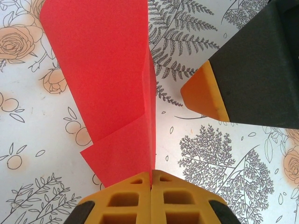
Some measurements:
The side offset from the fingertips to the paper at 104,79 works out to 2.9 centimetres to the left.
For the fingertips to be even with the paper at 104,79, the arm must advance 4.3 centimetres.
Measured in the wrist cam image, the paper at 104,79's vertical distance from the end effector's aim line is 4.1 centimetres up.
